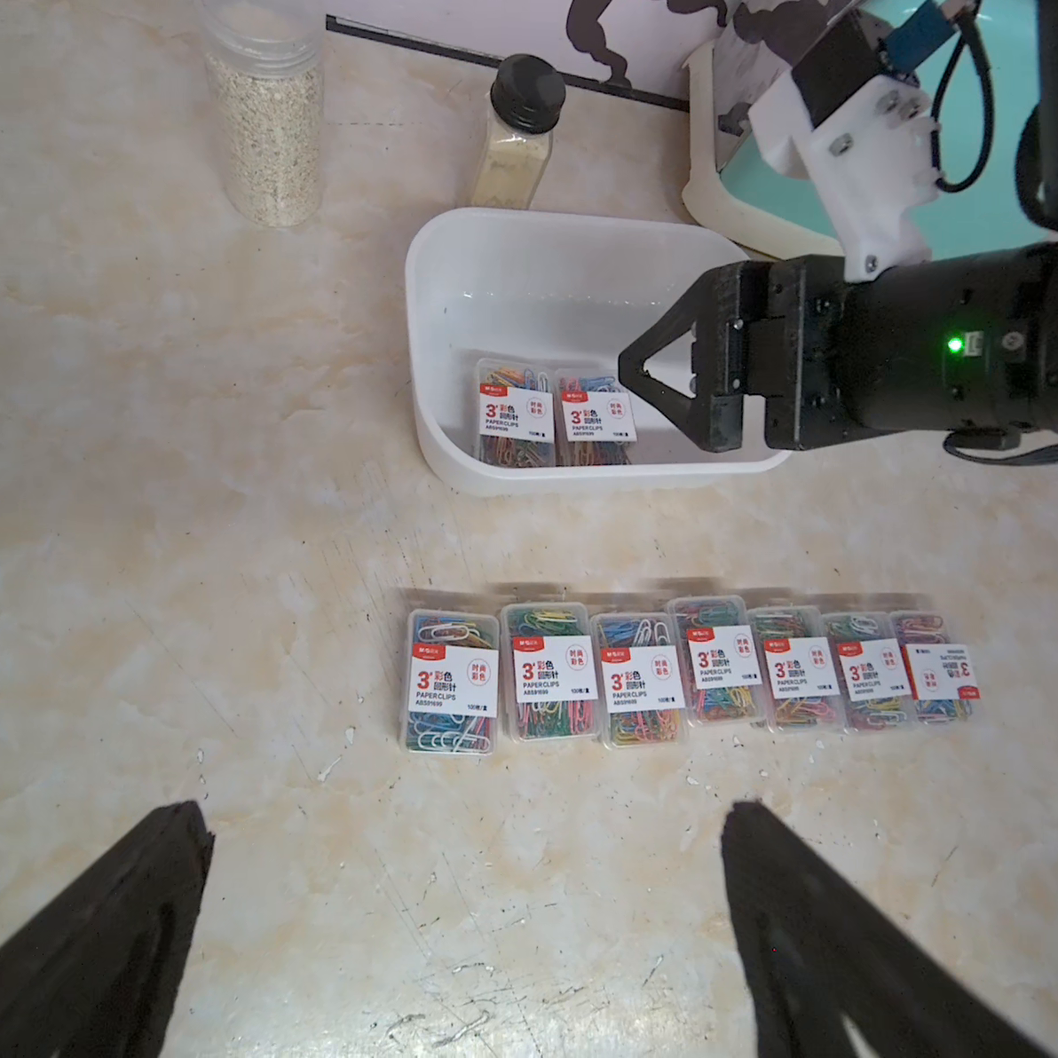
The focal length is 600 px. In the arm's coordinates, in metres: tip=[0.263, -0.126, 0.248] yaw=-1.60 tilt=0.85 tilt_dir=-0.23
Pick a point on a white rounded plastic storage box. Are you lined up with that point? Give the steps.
White rounded plastic storage box: pixel (530, 287)
Going straight down, the gripper lands at: (352, 777)
Gap right in the image: about 0.106 m
Gap up in the image: about 0.290 m
Image right, in the arm's axes = (cos(yaw), sin(yaw)) = (cos(-1.60), sin(-1.60)) = (-0.029, -1.000)
Image up, in the arm's axes = (-sin(yaw), cos(yaw)) = (1.000, -0.029)
Move = gap right * image right + gap up * image up = 0.106 * (-0.029, -1.000) + 0.290 * (1.000, -0.029) = (0.287, -0.114) m
Target = tip + move = (0.263, -0.126) + (0.287, -0.114) = (0.550, -0.240) m
Length of the move = sqrt(0.287^2 + (-0.114)^2) = 0.309 m
Lined up (within 0.02 m)? 0.309 >= 0.02, so no
